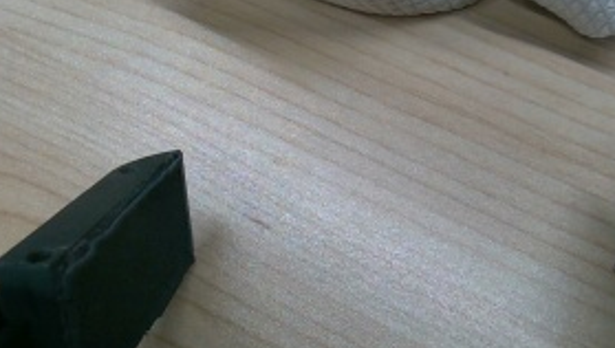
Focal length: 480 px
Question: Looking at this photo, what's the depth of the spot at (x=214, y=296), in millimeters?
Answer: 98 mm

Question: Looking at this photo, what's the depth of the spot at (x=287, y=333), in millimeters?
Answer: 94 mm

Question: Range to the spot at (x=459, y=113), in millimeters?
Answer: 107 mm

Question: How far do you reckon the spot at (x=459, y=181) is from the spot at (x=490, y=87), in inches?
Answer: 1.0 in

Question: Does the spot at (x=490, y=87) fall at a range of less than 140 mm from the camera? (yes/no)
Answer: Yes

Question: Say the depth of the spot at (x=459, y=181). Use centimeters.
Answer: 10.1 cm

